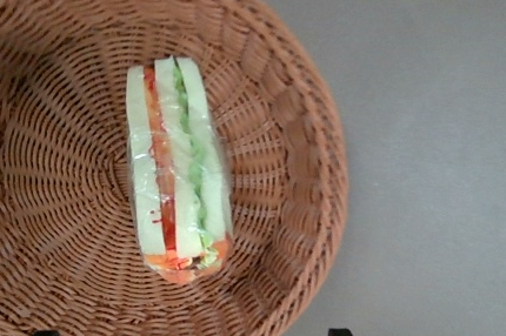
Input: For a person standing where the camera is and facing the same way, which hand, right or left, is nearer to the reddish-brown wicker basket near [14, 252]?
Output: left
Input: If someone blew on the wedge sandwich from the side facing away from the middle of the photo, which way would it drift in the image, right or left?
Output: right
